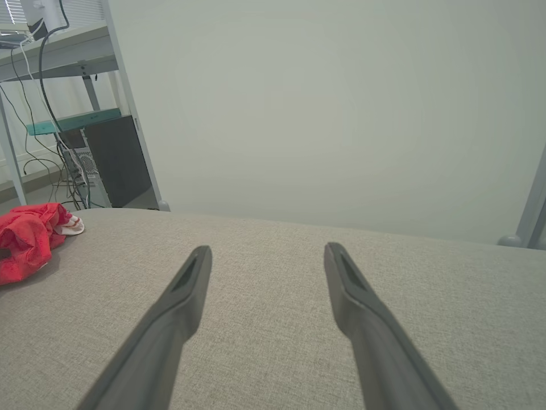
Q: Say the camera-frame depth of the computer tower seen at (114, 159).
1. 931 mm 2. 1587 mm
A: 2. 1587 mm
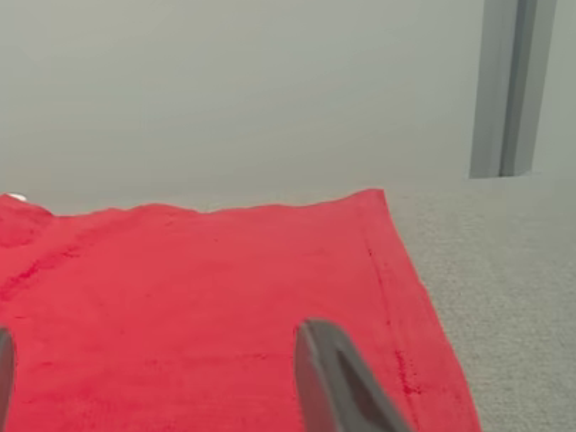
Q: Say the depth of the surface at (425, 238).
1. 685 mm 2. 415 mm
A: 2. 415 mm
